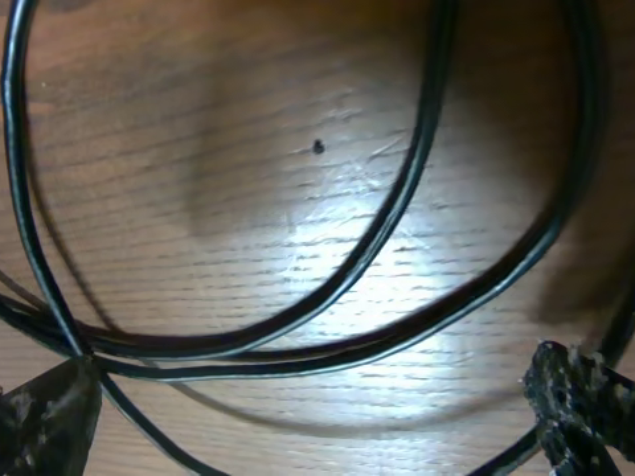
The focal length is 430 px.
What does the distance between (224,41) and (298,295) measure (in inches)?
2.65

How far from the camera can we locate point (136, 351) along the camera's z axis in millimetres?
147

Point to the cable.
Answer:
[12,132]

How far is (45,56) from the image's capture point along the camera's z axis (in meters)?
0.104

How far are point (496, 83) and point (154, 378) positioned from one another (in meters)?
0.139

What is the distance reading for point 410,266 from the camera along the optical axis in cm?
10.9

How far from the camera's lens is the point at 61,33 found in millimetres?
100

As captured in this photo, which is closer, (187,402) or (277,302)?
(277,302)

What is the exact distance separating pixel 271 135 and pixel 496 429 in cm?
10.6

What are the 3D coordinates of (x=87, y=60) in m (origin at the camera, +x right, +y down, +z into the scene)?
(-0.056, -0.043, 0.102)

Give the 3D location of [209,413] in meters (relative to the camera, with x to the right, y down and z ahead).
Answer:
(-0.040, 0.065, 0.156)

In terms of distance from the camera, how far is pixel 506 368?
11.7cm

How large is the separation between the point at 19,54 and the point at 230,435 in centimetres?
13.9

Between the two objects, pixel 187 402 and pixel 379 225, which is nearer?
pixel 379 225

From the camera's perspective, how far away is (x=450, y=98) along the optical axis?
0.088 meters

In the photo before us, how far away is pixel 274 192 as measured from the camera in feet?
0.352

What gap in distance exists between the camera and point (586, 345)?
0.108m

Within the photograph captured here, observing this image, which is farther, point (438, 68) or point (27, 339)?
point (27, 339)
